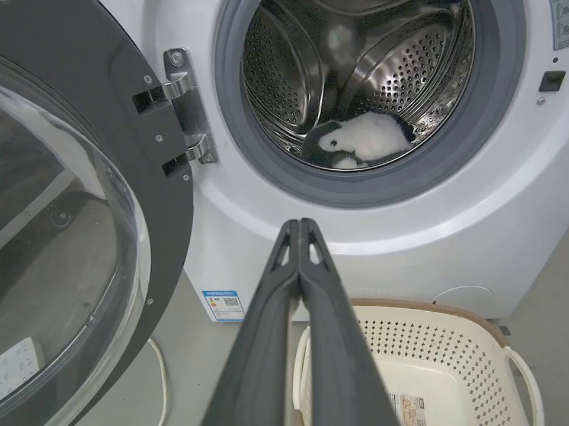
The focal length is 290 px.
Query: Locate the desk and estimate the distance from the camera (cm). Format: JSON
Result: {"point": null, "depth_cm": null}
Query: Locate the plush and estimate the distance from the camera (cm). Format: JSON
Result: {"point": [363, 138], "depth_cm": 53.8}
